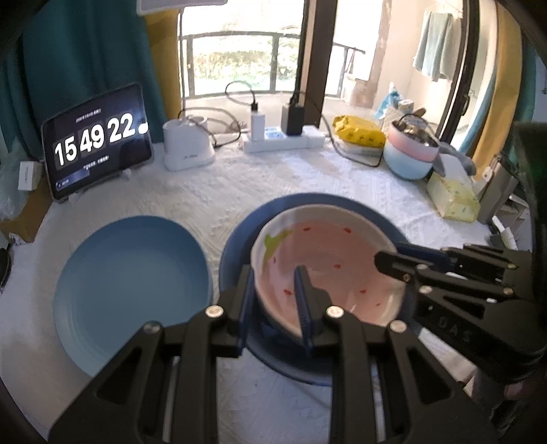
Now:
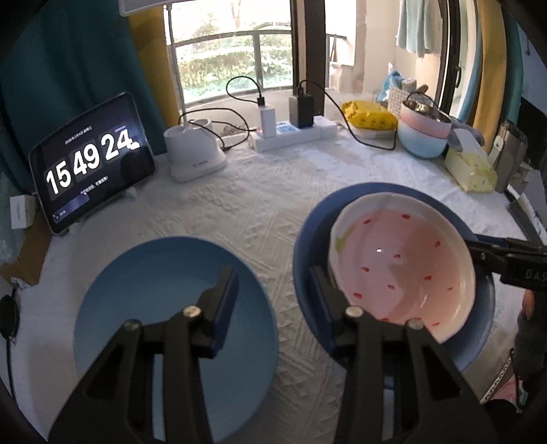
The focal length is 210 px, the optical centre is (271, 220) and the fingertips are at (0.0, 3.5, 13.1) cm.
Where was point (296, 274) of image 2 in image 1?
[223, 263]
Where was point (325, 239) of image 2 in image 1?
[255, 237]
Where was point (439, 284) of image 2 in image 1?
[370, 299]
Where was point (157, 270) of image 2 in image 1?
[134, 242]
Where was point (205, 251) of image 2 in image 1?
[175, 233]
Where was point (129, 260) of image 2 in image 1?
[112, 230]
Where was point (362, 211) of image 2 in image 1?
[301, 218]
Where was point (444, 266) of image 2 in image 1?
[378, 283]
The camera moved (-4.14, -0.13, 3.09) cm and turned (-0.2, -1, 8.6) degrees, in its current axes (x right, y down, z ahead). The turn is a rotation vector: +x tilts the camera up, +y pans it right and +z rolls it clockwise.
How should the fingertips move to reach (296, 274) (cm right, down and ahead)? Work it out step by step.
Same point in image 1: (223, 263)
Lens distortion: small
With the camera's turn undone = (223, 263) rotated by (0.2, 1, -8.6) degrees = (234, 268)
Disparity in x = 234 − 296 = -62 px
Pixels from centre = 234 − 271 = -37 px
Depth = (focal length × move right − pixels from centre × move ahead) ÷ disparity = (210 × (-4.14) − (-37) × 3.09) ÷ (-62) = (-869.4 − (-114.33)) ÷ (-62) = -755.07 ÷ (-62) = 12.2 cm
Right of the camera = (x − centre x) × depth ÷ focal length = (296 − 271) × 12.2 ÷ 210 = 1.5 cm
Down from the camera = (y − centre y) × depth ÷ focal length = (274 − 220) × 12.2 ÷ 210 = 3.1 cm
Offset = (right, down, depth) − fingertips = (1.5, 3.1, 12.2) − (0.0, 3.5, 13.1) = (1.5, -0.4, -0.9) cm
Between the fingers? yes
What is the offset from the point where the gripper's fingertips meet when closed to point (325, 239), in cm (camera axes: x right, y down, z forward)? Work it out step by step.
Same point in image 1: (255, 237)
Lens distortion: small
With the camera's turn undone = (255, 237) rotated by (0.2, 1, -8.6) degrees = (261, 238)
Disparity in x = 261 − 325 = -64 px
Pixels from centre = 261 − 271 = -10 px
Depth = (focal length × move right − pixels from centre × move ahead) ÷ disparity = (210 × (-4.14) − (-10) × 3.09) ÷ (-64) = (-869.4 − (-30.9)) ÷ (-64) = -838.5 ÷ (-64) = 13.1 cm
Right of the camera = (x − centre x) × depth ÷ focal length = (325 − 271) × 13.1 ÷ 210 = 3.4 cm
Down from the camera = (y − centre y) × depth ÷ focal length = (239 − 220) × 13.1 ÷ 210 = 1.2 cm
Offset = (right, down, depth) − fingertips = (3.4, 1.2, 13.1) − (0.0, 3.5, 13.1) = (3.4, -2.3, 0.0) cm
Between the fingers? no
